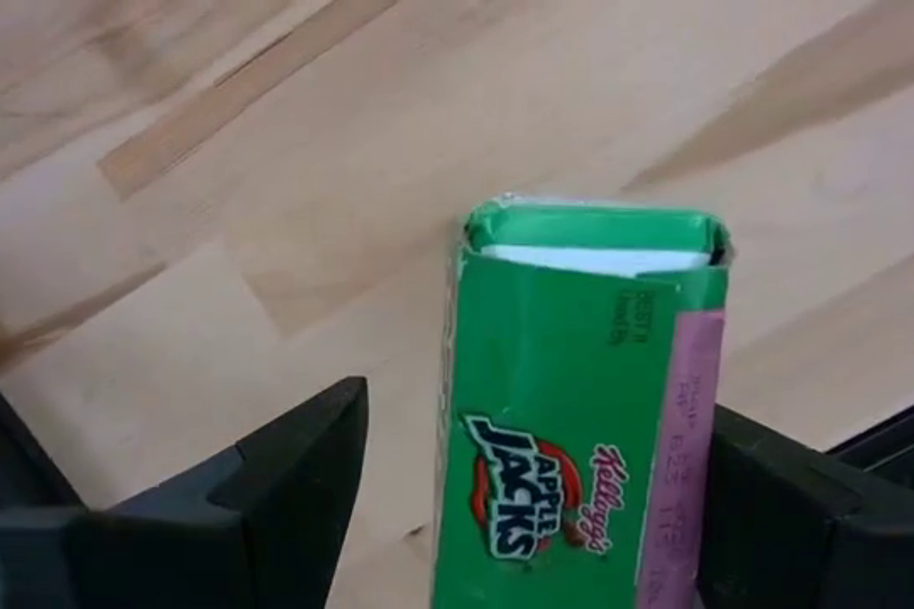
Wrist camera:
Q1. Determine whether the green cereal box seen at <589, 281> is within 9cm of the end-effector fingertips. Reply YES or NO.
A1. YES

